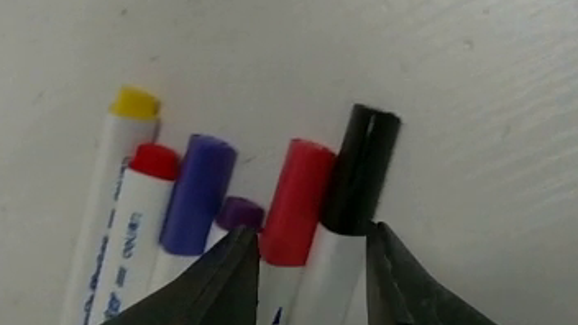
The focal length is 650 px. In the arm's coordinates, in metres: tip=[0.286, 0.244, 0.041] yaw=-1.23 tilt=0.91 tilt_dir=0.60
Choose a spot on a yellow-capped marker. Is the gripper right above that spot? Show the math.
Yellow-capped marker: at (135, 105)
Going straight down, the gripper lands at: (321, 234)
Offset right in the image ≈ -0.050 m
Offset up in the image ≈ 0.032 m
Image right, in the arm's axes = (cos(yaw), sin(yaw)) = (cos(-1.23), sin(-1.23)) = (0.334, -0.942)
Image up, in the arm's axes = (-sin(yaw), cos(yaw)) = (0.942, 0.334)
Move = offset right × image right + offset up × image up = -0.050 × (0.334, -0.942) + 0.032 × (0.942, 0.334) = (0.013, 0.058) m
New position = tip + move = (0.286, 0.244) + (0.013, 0.058) = (0.299, 0.302) m
Distance to move = √(0.013² + 0.058²) = 0.059 m
Lined up (within 0.02 m)? 0.059 ≥ 0.02, so no
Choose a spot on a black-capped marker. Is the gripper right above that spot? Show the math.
Black-capped marker: at (362, 166)
Going straight down, the gripper lands at: (321, 234)
Offset right in the image ≈ 0.010 m
Offset up in the image ≈ 0.016 m
Image right, in the arm's axes = (cos(yaw), sin(yaw)) = (cos(-1.23), sin(-1.23)) = (0.334, -0.942)
Image up, in the arm's axes = (-sin(yaw), cos(yaw)) = (0.942, 0.334)
Move = offset right × image right + offset up × image up = 0.010 × (0.334, -0.942) + 0.016 × (0.942, 0.334) = (0.018, -0.004) m
New position = tip + move = (0.286, 0.244) + (0.018, -0.004) = (0.304, 0.240) m
Distance to move = √(0.018² + (-0.004)²) = 0.018 m
Lined up (within 0.02 m)? 0.018 < 0.02, so yes
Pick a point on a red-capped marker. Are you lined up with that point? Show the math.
Red-capped marker: at (296, 199)
Going straight down, the gripper lands at: (321, 234)
Offset right in the image ≈ -0.006 m
Offset up in the image ≈ 0.009 m
Image right, in the arm's axes = (cos(yaw), sin(yaw)) = (cos(-1.23), sin(-1.23)) = (0.334, -0.942)
Image up, in the arm's axes = (-sin(yaw), cos(yaw)) = (0.942, 0.334)
Move = offset right × image right + offset up × image up = -0.006 × (0.334, -0.942) + 0.009 × (0.942, 0.334) = (0.006, 0.009) m
New position = tip + move = (0.286, 0.244) + (0.006, 0.009) = (0.292, 0.253) m
Distance to move = √(0.006² + 0.009²) = 0.011 m
Lined up (within 0.02 m)? 0.011 < 0.02, so yes
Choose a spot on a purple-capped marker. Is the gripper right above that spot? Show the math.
Purple-capped marker: at (240, 214)
Going straight down, the gripper lands at: (321, 234)
Offset right in the image ≈ -0.022 m
Offset up in the image ≈ 0.005 m
Image right, in the arm's axes = (cos(yaw), sin(yaw)) = (cos(-1.23), sin(-1.23)) = (0.334, -0.942)
Image up, in the arm's axes = (-sin(yaw), cos(yaw)) = (0.942, 0.334)
Move = offset right × image right + offset up × image up = -0.022 × (0.334, -0.942) + 0.005 × (0.942, 0.334) = (-0.003, 0.022) m
New position = tip + move = (0.286, 0.244) + (-0.003, 0.022) = (0.283, 0.266) m
Distance to move = √((-0.003)² + 0.022²) = 0.022 m
Lined up (within 0.02 m)? 0.022 ≥ 0.02, so no
